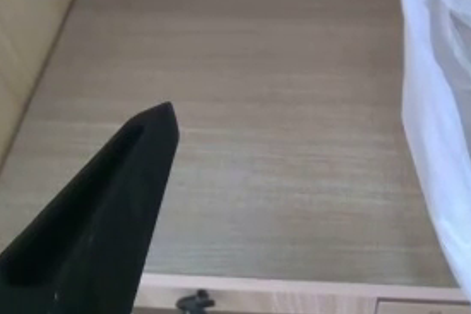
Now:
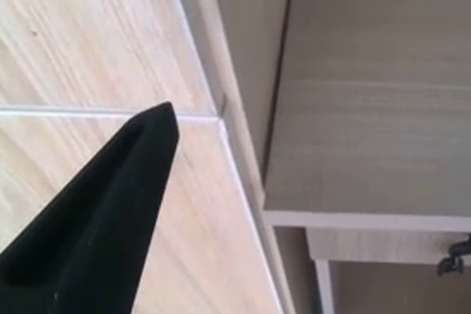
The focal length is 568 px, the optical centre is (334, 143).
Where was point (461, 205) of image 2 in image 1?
[168, 260]
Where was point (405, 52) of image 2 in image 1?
[160, 91]
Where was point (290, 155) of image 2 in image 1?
[7, 203]
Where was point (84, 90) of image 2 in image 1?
out of view
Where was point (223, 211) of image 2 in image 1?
out of view
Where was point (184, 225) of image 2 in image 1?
out of view
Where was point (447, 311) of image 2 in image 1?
out of view
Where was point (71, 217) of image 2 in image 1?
on the gripper
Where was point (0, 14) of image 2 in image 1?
out of view
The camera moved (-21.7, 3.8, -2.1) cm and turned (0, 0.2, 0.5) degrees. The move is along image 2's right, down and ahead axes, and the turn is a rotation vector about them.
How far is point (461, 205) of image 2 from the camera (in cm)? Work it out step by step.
Same point in image 1: (168, 260)
Lens distortion: small
With the camera's turn undone = (168, 260) rotated by (0, -0.2, -0.5) degrees = (167, 262)
Parallax in x = 167 - 461 = -294 px
Pixels from centre = 167 - 334 = -167 px
Depth = (focal length × move right - pixels from centre × move ahead) / parallax = (568 × (-21.7) - (-167) × (-2.1)) / (-294) = (-12325.6 - 350.7) / (-294) = -12676.3 / (-294) = 43.1 cm
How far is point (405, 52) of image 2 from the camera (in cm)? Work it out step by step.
Same point in image 1: (160, 91)
Lens distortion: small
With the camera's turn undone = (160, 91) rotated by (0, -0.2, -0.5) degrees = (157, 92)
Parallax in x = 157 - 405 = -248 px
Pixels from centre = 157 - 334 = -177 px
Depth = (focal length × move right - pixels from centre × move ahead) / parallax = (568 × (-21.7) - (-177) × (-2.1)) / (-248) = (-12325.6 - 371.7) / (-248) = -12697.3 / (-248) = 51.2 cm
